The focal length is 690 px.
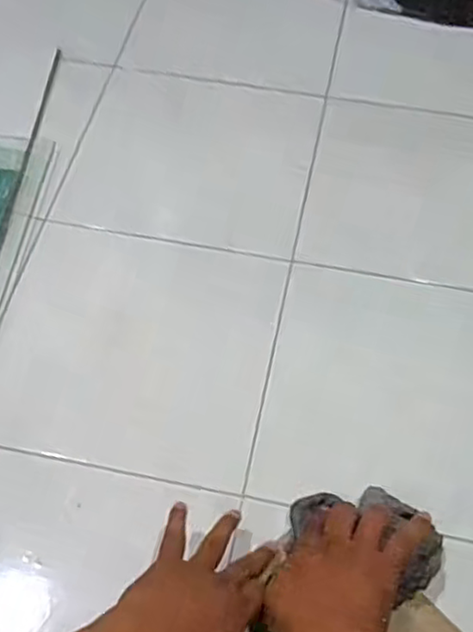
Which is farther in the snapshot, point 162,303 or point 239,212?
point 239,212

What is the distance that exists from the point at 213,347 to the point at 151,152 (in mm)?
290

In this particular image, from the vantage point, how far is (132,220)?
83.0cm

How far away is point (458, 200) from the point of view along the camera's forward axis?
0.89 meters

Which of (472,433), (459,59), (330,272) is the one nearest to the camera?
(472,433)

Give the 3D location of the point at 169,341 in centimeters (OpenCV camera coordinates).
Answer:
(-7.5, 3.1, 75.8)

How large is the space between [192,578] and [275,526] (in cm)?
12.2

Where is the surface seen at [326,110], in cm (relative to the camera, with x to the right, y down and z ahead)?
(11.4, -25.8, 94.9)

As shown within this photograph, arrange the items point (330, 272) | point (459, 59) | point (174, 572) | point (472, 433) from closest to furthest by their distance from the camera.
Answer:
point (174, 572)
point (472, 433)
point (330, 272)
point (459, 59)

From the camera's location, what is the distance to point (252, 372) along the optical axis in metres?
0.74

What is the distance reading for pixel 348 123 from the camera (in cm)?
93.8

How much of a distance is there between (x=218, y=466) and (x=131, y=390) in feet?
0.42

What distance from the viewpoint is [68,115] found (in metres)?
0.92

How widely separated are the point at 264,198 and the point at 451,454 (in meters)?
0.37

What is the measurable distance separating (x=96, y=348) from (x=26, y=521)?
21.3 centimetres

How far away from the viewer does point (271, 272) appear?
0.77 m

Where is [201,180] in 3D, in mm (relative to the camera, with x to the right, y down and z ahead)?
(-45, -162, 884)

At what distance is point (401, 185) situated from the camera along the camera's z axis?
0.90m

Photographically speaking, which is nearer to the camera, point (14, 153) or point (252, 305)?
point (252, 305)

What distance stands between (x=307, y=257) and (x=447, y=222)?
18.7cm

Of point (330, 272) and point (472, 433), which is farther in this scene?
point (330, 272)

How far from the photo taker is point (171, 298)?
776 mm

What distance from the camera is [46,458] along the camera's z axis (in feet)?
2.08
